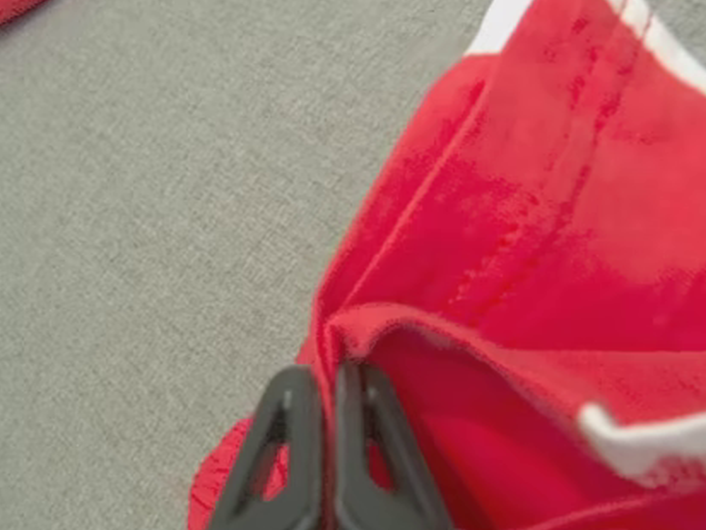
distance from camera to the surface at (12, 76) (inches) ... 16.1
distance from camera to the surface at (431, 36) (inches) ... 10.9
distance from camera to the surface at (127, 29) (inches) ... 14.6
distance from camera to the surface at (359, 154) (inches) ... 10.6
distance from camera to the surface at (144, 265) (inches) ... 11.9
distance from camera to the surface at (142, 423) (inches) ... 10.8
